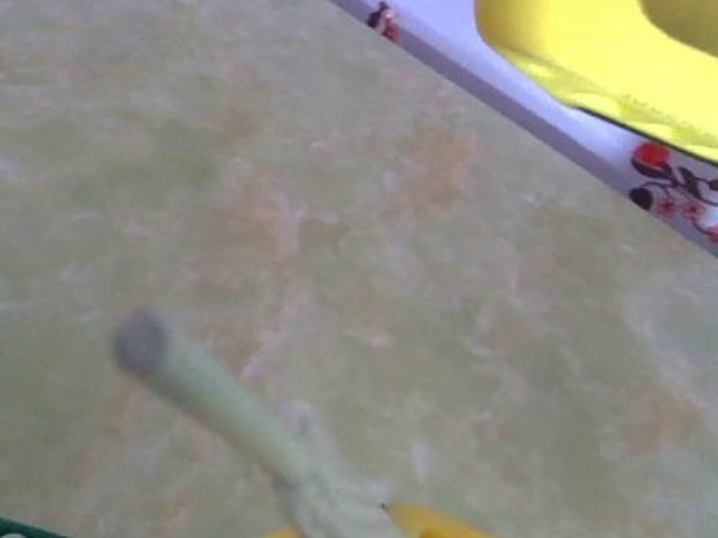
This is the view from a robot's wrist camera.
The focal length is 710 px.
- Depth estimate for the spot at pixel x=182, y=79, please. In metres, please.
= 0.484
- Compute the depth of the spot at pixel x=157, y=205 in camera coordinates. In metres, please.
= 0.386
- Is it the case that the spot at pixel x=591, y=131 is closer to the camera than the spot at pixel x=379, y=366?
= no
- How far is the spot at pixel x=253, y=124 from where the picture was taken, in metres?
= 0.476
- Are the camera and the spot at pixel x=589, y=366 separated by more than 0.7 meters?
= no
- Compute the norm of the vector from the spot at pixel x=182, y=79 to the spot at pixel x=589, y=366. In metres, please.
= 0.326
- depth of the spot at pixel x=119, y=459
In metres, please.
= 0.275
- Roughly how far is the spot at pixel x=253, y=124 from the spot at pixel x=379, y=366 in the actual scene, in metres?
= 0.204
